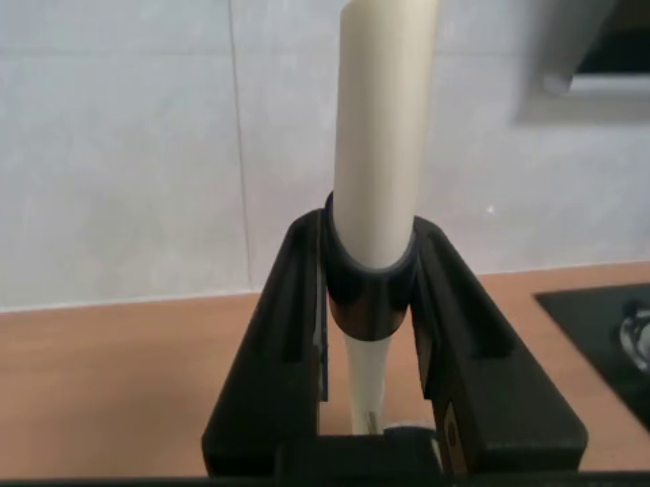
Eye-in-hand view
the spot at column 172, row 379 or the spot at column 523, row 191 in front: spot at column 172, row 379
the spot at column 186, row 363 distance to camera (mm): 614
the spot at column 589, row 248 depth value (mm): 872
